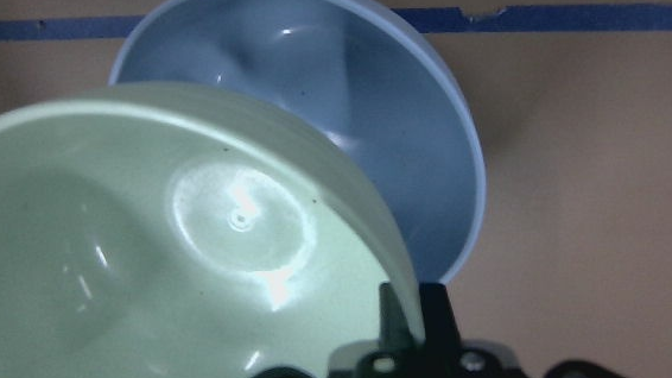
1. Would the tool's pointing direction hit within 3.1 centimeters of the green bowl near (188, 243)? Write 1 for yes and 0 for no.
0
